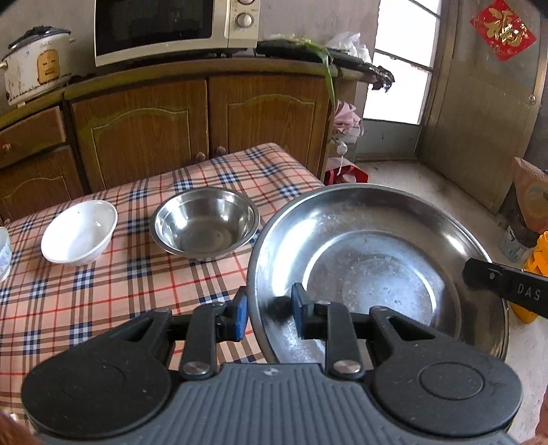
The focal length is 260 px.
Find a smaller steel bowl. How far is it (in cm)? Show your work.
Pixel: (204, 223)
Edge pixels: (151, 235), (258, 212)
Apparent size = sqrt((258 - 151)**2 + (235 - 212)**2) = 109 px
Actual size ~ 17.0 cm
Distance = focal length * actual size / apparent size = 260 * 17.0 / 109 = 40.6 cm
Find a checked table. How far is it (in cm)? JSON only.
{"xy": [102, 291], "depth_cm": 31.3}
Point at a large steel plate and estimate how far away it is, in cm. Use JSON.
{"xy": [376, 259], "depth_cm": 19.9}
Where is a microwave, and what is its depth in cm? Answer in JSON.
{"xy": [174, 27], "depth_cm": 48.0}
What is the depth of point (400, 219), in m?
0.213
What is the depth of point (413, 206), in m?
0.209
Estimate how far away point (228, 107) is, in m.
0.631
